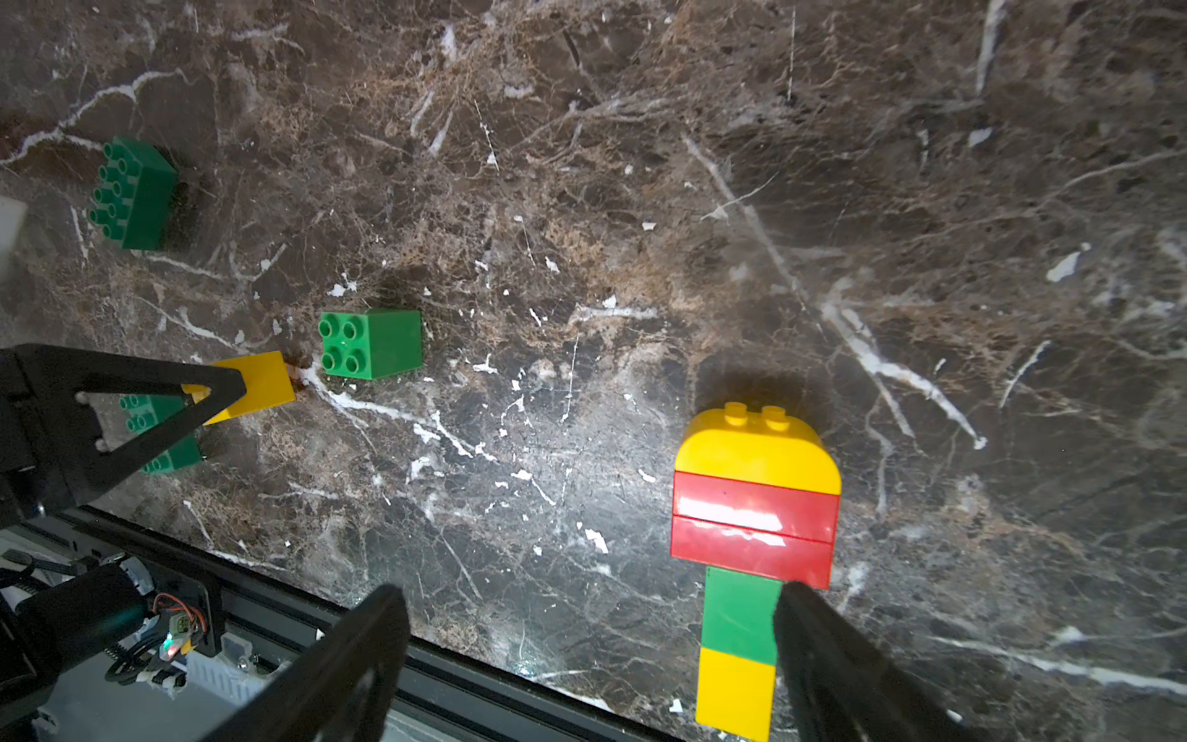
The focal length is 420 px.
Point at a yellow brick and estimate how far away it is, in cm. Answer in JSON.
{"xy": [736, 684], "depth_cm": 18.7}
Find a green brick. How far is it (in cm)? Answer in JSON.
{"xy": [368, 344], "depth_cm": 21.2}
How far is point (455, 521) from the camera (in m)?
0.262
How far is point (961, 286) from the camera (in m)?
0.163
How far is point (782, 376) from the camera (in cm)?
19.0
